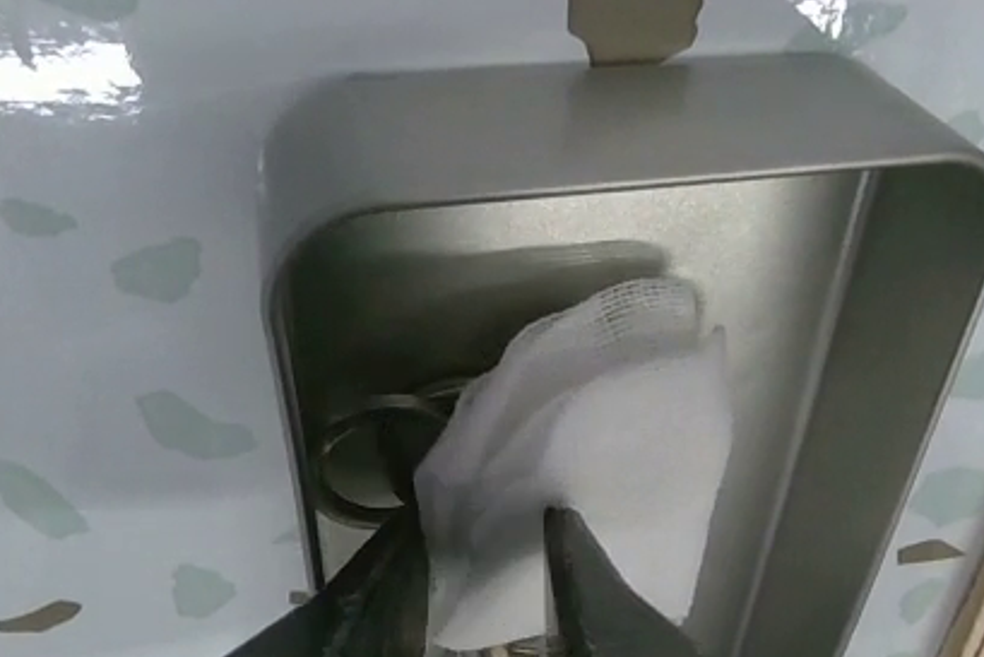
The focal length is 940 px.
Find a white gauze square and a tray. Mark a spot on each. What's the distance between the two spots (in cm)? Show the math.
White gauze square: pixel (585, 417), depth ≈ 12.9 cm
Tray: pixel (922, 285), depth ≈ 12.7 cm
Gap in the image plane ≈ 4.9 cm
Depth gap = 12.9 − 12.7 = 0.2 cm
Total distance = √(gap in the image plane² + depth gap²) = √(4.9² + 0.2²) = 4.9 cm
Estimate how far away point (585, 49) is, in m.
0.12
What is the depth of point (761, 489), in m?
0.18
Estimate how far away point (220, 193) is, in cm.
11.7
